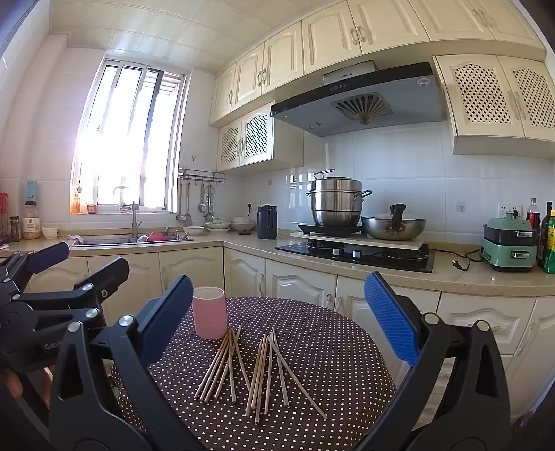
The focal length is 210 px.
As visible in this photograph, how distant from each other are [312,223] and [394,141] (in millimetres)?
812

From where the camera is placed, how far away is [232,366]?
0.326 metres

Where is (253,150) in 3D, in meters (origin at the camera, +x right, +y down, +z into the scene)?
(-0.181, -0.469, 1.511)

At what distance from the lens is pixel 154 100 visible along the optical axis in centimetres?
145.0

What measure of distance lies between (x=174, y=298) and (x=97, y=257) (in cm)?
109.3

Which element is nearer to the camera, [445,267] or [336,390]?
[336,390]

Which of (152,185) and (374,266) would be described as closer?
(374,266)

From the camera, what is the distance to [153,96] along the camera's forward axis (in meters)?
1.444

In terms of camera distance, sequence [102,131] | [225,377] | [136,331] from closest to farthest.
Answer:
[136,331]
[225,377]
[102,131]

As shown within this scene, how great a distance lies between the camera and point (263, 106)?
1.423m

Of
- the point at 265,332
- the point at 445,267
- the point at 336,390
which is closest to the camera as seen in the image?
the point at 336,390

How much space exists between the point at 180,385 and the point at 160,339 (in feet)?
1.068

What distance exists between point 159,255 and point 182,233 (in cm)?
48.2

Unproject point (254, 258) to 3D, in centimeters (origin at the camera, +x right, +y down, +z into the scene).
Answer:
(-12.6, 22.8, 110.3)

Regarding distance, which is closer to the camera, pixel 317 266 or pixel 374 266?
pixel 374 266

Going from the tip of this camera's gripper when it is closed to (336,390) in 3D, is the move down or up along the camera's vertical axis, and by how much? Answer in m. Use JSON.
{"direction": "down", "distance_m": 0.259}

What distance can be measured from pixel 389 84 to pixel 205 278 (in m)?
1.418

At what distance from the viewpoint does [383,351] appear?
1.916 ft

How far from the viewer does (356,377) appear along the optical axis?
28.6cm

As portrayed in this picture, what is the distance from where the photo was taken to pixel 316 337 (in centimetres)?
43.9

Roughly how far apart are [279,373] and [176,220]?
5.122 feet

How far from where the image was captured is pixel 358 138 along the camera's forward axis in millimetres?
1258

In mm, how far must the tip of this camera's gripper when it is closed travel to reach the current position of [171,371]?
364

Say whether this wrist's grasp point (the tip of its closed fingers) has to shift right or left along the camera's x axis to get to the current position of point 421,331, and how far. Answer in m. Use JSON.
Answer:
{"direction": "right", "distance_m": 0.057}

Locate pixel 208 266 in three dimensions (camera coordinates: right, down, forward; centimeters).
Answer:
(-42.4, 31.8, 124.1)

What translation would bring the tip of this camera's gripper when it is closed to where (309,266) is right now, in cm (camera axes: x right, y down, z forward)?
(12.6, 17.8, 72.6)

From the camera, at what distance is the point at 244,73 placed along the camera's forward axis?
1418 millimetres
